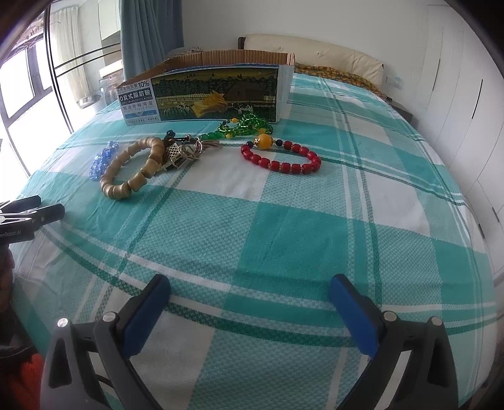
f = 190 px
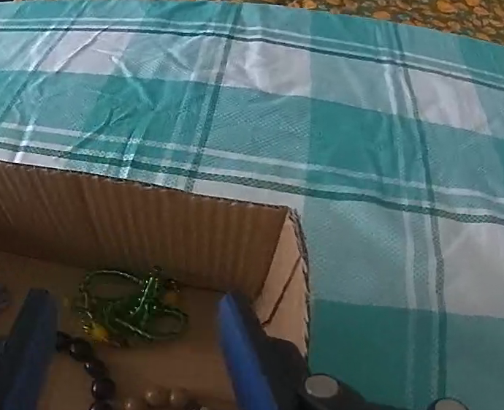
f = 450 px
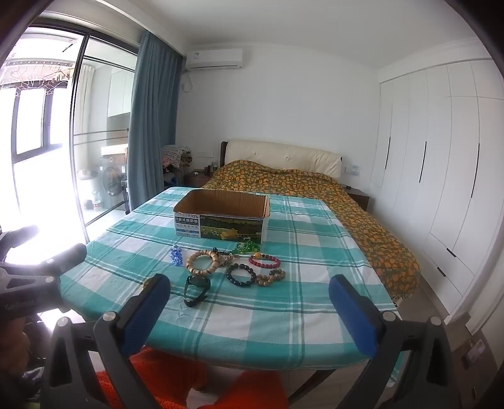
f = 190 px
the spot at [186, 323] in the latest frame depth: 298 millimeters
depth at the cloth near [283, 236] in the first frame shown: 132 millimeters
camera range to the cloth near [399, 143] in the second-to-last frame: 346 millimeters
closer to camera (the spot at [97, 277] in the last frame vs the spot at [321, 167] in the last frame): The spot at [97, 277] in the last frame
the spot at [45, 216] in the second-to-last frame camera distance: 213 millimeters
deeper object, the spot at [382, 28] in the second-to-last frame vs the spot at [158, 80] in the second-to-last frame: The spot at [382, 28] in the second-to-last frame
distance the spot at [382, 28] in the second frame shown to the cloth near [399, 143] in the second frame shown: 177 millimeters
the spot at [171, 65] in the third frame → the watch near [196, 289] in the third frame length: 2888 millimeters
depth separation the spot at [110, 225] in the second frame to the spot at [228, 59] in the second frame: 182 millimeters
